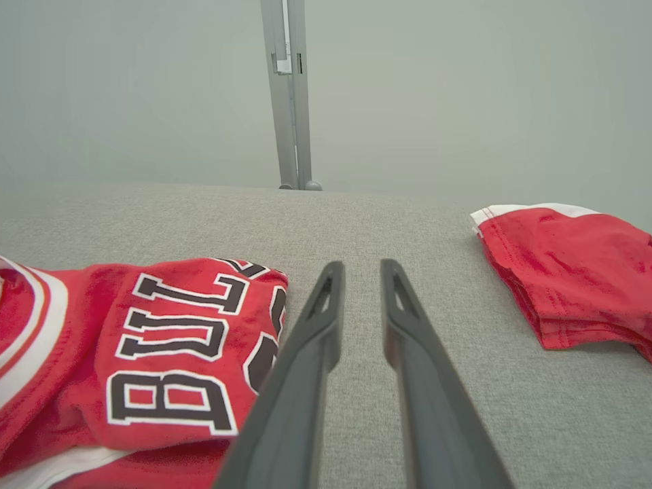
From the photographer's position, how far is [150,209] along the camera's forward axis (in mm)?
393

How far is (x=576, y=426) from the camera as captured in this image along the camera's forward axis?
18.4cm

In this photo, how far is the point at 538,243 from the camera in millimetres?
270

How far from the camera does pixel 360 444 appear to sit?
0.182 meters

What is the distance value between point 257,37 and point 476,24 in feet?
1.199

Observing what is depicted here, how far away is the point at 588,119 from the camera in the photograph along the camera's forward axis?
1.916ft

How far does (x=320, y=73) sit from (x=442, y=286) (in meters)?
0.479

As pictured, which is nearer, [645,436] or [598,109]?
[645,436]

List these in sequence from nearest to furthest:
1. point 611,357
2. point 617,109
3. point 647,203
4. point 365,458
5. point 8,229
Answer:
point 365,458, point 611,357, point 8,229, point 617,109, point 647,203

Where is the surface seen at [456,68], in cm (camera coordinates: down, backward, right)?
(-30.8, -56.3, 22.7)

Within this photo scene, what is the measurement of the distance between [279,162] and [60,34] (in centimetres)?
44.1

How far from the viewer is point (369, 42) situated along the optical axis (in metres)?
0.554

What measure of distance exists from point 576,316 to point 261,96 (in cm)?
59.7

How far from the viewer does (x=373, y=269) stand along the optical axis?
0.293m

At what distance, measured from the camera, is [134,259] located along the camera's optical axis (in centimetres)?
31.2

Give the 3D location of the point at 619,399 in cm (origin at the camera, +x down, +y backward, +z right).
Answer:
(10.1, -19.7, 19.0)

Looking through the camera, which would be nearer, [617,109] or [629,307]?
[629,307]

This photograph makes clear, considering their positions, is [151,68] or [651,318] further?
[151,68]

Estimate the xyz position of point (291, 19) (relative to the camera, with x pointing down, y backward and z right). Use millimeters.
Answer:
(-372, -546, -58)

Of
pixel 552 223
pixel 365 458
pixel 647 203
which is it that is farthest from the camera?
pixel 647 203

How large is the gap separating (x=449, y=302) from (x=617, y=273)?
124 mm

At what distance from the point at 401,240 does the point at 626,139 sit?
0.613 meters

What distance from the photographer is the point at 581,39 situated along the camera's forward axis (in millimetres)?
510
